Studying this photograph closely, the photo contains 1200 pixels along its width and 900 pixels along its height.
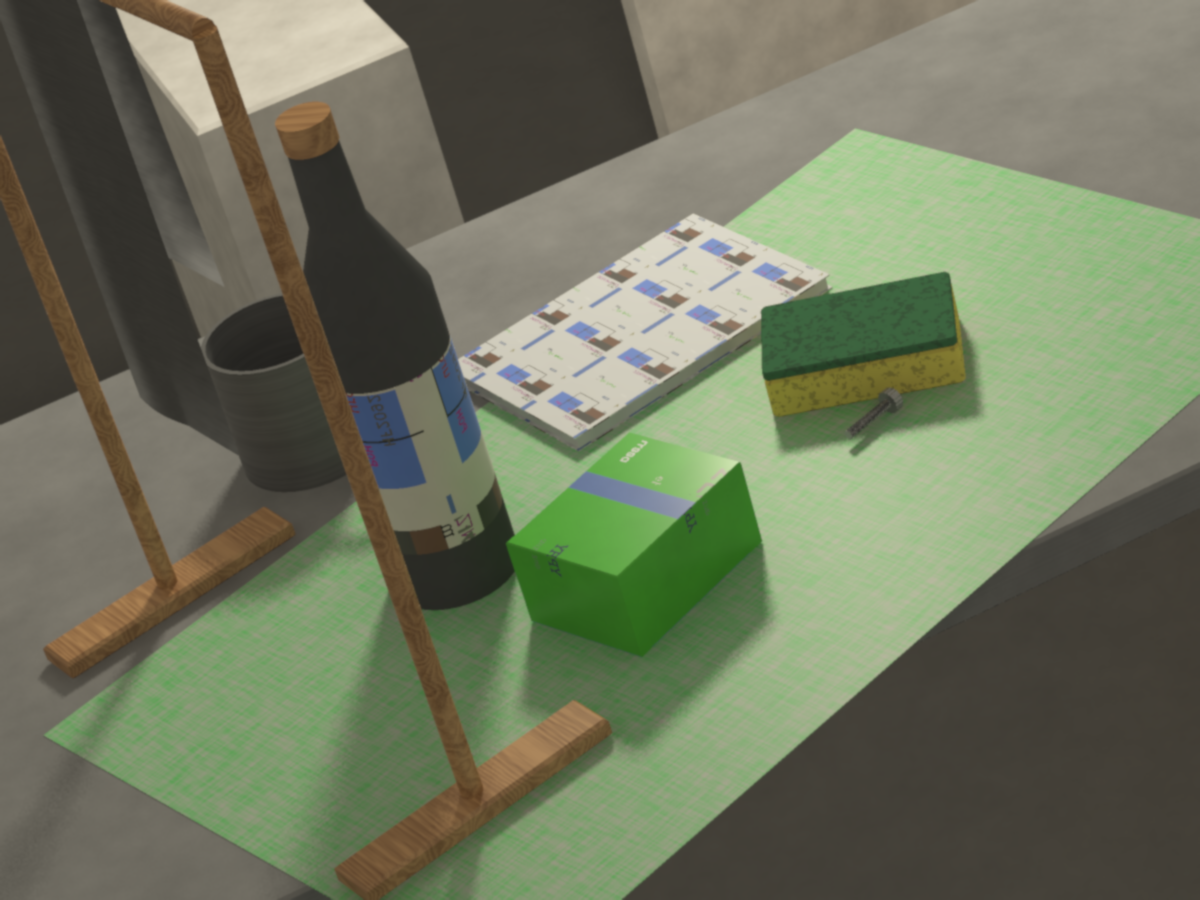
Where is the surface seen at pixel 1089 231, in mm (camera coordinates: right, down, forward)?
(299, -133, 2007)

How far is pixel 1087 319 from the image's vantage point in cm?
192.9

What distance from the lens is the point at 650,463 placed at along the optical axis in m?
1.817

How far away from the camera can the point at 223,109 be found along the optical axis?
1463 millimetres

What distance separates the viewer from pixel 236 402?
196.1 cm

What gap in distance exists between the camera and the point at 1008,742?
3.075m

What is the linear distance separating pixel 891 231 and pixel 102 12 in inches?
26.08

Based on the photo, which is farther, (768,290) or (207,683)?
(768,290)

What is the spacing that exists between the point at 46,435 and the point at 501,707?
1.601 feet

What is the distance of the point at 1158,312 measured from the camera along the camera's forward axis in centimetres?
191.7

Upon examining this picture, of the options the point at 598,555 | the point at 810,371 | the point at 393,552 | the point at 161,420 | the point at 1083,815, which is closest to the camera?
the point at 393,552

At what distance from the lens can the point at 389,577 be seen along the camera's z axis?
160.8 cm

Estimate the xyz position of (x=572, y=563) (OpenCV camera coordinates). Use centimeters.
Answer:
(-1.5, 6.1, 175.8)

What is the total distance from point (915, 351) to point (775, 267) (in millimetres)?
175

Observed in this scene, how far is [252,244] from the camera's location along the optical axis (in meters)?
3.060

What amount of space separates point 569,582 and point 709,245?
0.383 metres

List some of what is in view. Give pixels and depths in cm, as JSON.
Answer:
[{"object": "bottle", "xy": [398, 377], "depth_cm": 176.4}, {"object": "box", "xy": [635, 543], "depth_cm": 175.8}]

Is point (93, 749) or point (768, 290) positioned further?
point (768, 290)
